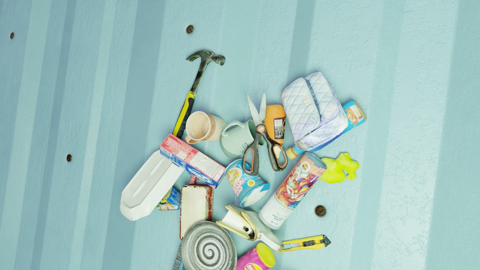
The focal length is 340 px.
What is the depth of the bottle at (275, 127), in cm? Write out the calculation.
Opposite edges: (280, 104), (277, 143)
Actual span ≈ 10.7 cm
Span in the image = √((280 - 277)² + (143 - 104)²) = 39 px
Depth = focal length · actual span / span in the image = 340 · 10.7 / 39 = 93.3 cm
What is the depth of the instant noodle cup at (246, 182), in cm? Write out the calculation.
Opposite edges: (226, 167), (261, 198)
Actual span ≈ 13.1 cm
Span in the image = √((261 - 226)² + (198 - 167)²) = 47 px
Depth = focal length · actual span / span in the image = 340 · 13.1 / 47 = 94.8 cm
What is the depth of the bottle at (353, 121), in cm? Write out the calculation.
Opposite edges: (287, 155), (361, 108)
Actual span ≈ 22.6 cm
Span in the image = √((361 - 287)² + (155 - 108)²) = 88 px
Depth = focal length · actual span / span in the image = 340 · 22.6 / 88 = 87.3 cm
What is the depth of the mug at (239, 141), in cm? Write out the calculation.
Opposite edges: (235, 120), (235, 157)
Actual span ≈ 10.5 cm
Span in the image = 157 - 120 = 37 px
Depth = focal length · actual span / span in the image = 340 · 10.5 / 37 = 96.5 cm
